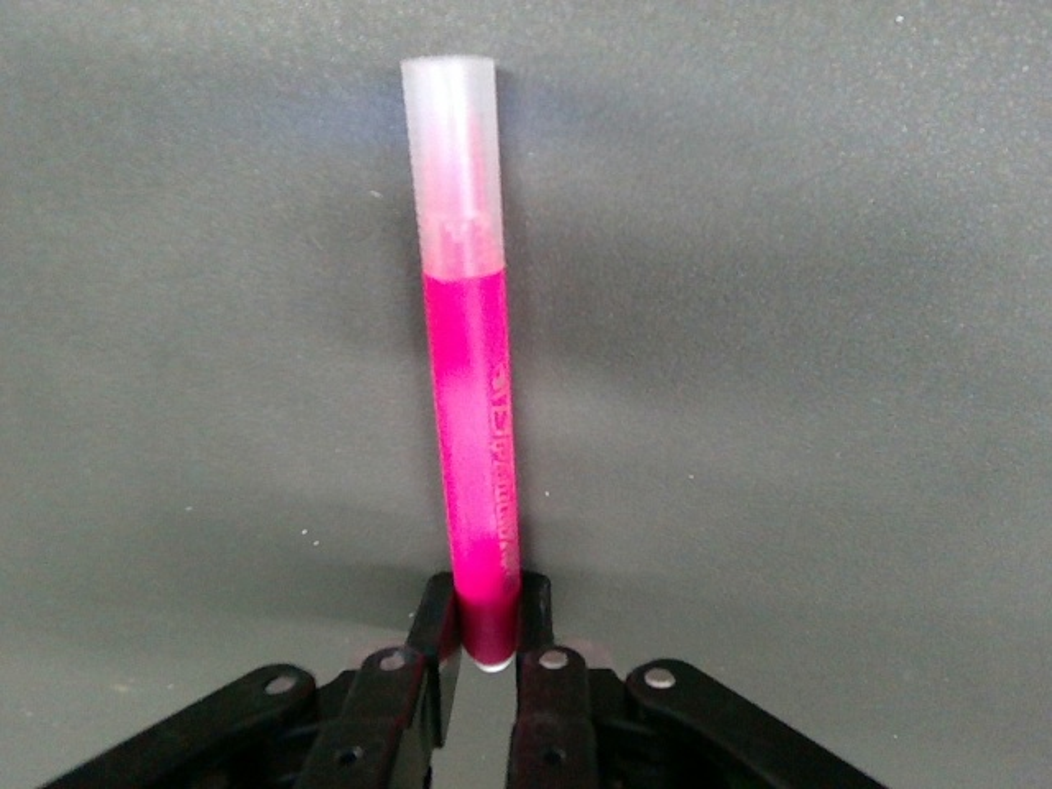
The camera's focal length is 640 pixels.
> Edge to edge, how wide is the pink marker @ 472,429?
1.5 centimeters
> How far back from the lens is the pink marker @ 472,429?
12.4 centimeters
